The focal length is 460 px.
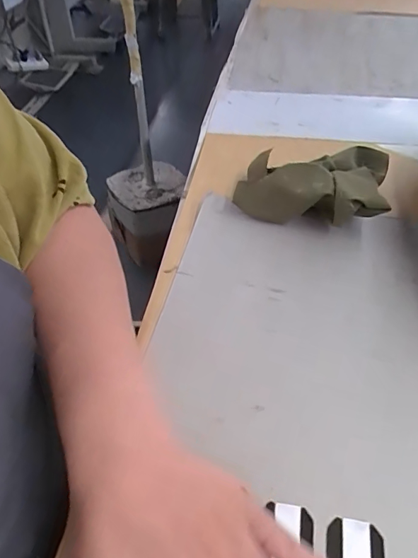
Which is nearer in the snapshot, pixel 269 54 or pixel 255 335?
pixel 255 335

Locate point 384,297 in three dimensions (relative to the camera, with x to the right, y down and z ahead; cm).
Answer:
(15.5, 1.6, 40.9)

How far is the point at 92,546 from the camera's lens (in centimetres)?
21.3

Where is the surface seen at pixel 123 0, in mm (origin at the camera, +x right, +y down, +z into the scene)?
(-192, -626, 1038)

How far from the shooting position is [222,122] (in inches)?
27.55

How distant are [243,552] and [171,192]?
1.208 metres

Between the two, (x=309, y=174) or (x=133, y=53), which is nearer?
(x=309, y=174)

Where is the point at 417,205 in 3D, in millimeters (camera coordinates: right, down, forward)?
(223, -79, 496)

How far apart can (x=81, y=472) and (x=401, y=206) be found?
414 mm

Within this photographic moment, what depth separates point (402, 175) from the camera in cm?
52.4

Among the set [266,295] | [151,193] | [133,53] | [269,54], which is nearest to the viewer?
[266,295]

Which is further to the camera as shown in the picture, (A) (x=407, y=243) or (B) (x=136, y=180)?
(B) (x=136, y=180)

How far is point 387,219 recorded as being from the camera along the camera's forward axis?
47.6cm

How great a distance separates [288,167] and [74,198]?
0.227 meters

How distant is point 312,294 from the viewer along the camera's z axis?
16.24 inches

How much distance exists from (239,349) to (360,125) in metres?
0.464

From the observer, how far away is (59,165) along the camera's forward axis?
32.0 cm

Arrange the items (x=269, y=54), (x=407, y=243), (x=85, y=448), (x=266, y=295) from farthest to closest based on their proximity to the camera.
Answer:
(x=269, y=54) > (x=407, y=243) > (x=266, y=295) > (x=85, y=448)

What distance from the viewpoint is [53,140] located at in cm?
32.5

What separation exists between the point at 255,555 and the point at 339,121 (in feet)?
2.004

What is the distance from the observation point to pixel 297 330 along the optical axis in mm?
387

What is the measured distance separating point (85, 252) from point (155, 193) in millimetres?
1070

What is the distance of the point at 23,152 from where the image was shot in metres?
0.278
